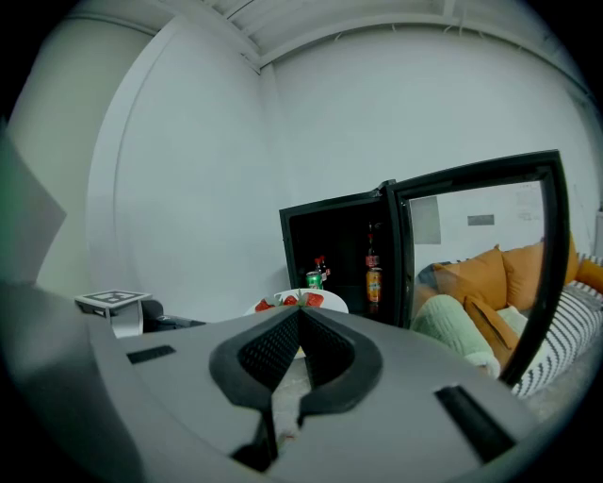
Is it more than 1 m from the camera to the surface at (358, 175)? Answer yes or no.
no
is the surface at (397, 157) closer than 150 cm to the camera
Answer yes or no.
yes
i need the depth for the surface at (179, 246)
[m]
0.471 m
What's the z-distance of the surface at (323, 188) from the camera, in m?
0.907 m
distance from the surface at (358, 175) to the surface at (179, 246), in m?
0.990 m
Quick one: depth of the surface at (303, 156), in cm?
93.4 cm
